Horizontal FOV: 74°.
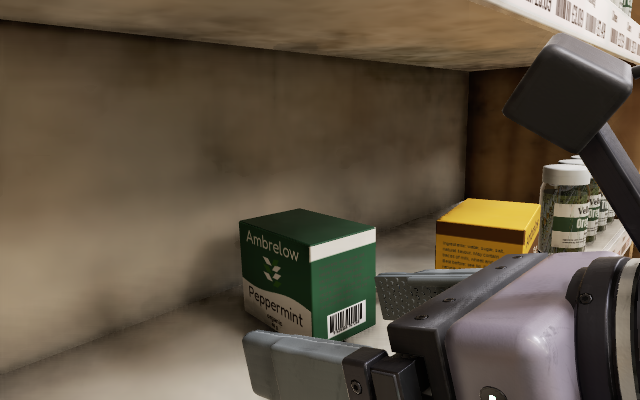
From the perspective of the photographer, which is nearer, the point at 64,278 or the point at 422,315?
the point at 422,315

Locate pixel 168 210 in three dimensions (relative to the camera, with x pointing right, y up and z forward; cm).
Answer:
(-11.9, -0.8, 33.6)

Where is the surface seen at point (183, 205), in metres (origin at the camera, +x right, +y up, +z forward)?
(-0.110, -0.004, 0.345)

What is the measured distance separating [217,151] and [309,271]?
0.500 ft

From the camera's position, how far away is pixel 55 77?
270 millimetres

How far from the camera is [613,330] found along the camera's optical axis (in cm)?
11.5

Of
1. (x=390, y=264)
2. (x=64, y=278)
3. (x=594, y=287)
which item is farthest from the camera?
(x=390, y=264)

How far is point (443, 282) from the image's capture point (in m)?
0.228

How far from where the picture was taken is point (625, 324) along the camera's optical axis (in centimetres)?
11.3

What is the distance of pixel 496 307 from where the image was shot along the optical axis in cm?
13.3

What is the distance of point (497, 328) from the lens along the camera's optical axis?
11.8 centimetres

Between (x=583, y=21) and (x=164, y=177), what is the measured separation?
31.2 centimetres

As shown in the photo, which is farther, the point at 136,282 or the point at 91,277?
the point at 136,282

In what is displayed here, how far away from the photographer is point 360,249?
291 millimetres

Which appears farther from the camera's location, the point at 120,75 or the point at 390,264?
the point at 390,264

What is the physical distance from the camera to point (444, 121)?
648 millimetres

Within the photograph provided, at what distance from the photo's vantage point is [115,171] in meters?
0.303

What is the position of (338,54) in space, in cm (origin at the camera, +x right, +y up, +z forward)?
(1.9, 14.9, 43.7)

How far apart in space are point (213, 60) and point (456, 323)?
0.297m

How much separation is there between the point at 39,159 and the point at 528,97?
0.279 metres

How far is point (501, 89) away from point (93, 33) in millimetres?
575

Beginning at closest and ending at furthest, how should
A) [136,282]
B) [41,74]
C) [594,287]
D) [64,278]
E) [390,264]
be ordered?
[594,287]
[41,74]
[64,278]
[136,282]
[390,264]

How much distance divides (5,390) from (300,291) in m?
0.182
